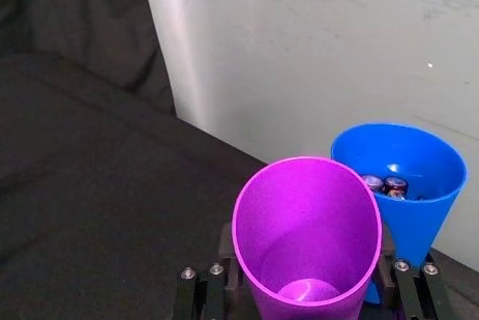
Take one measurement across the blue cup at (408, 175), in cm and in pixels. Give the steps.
Real size ≈ 6.4 cm
Opposite edges: (374, 123), (441, 226)
Apparent size = √((441 − 374)² + (226 − 123)²) = 123 px
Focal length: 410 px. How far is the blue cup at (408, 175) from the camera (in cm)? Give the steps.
Depth = focal length × real size ÷ apparent size = 410 × 6.4 ÷ 123 = 21.3 cm
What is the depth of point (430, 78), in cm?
58.6
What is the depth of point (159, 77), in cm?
87.4
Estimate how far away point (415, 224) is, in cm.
17.8
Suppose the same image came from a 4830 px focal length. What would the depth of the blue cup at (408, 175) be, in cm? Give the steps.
Depth = focal length × real size ÷ apparent size = 4830 × 6.4 ÷ 123 = 251.3 cm
